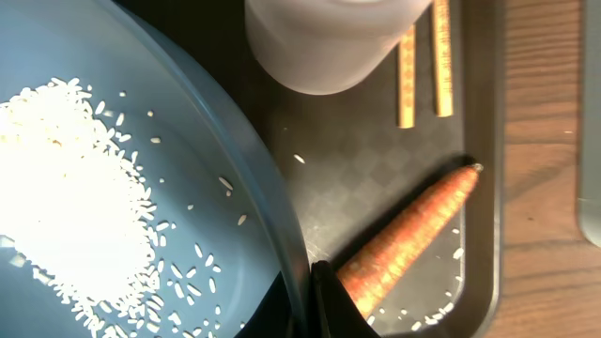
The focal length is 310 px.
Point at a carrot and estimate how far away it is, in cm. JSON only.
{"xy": [370, 273], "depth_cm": 15.7}
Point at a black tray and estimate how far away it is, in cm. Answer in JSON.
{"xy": [374, 163], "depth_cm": 17.1}
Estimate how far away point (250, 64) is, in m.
0.158
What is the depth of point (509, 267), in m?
0.191
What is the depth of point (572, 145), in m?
0.179
